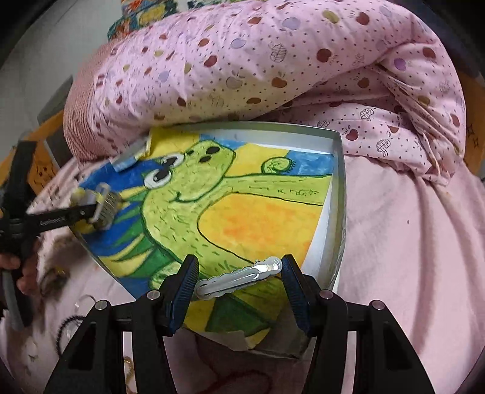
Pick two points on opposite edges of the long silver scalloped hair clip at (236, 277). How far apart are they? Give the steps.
Real size ≈ 1.2 cm
Edge pixels: (234, 270), (240, 289)
Size in pixels = √((240 − 234)² + (289 − 270)²) = 20 px
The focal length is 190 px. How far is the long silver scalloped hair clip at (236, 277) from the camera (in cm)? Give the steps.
Depth = focal length × real size / size in pixels = 190 × 1.2 / 20 = 11.4 cm
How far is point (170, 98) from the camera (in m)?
0.22
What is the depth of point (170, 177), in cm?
25.5
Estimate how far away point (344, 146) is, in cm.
22.2
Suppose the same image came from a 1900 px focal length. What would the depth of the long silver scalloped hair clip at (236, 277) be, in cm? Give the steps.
Depth = focal length × real size / size in pixels = 1900 × 1.2 / 20 = 114.0 cm
